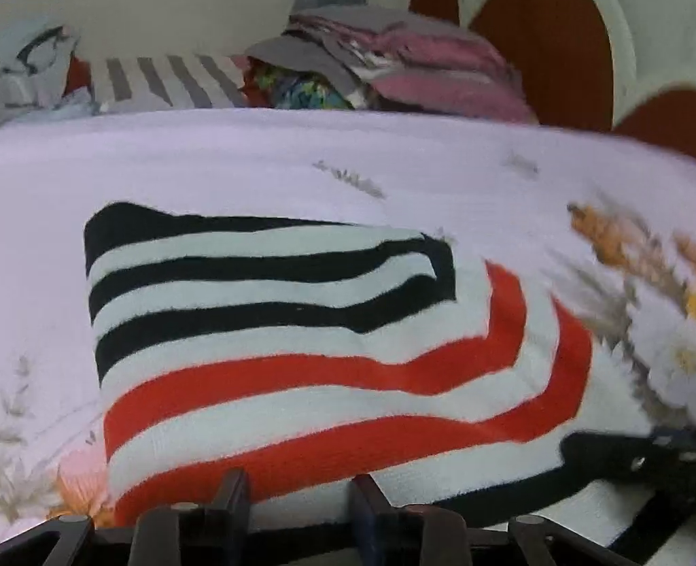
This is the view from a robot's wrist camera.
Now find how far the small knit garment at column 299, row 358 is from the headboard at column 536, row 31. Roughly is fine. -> Close to 1.49 m.
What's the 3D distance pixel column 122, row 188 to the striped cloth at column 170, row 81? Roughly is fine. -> I get 1.21 m.
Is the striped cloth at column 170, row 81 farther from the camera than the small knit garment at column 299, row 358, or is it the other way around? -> It would be the striped cloth.
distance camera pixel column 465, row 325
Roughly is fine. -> Around 0.23 m.
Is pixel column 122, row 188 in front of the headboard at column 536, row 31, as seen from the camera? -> yes
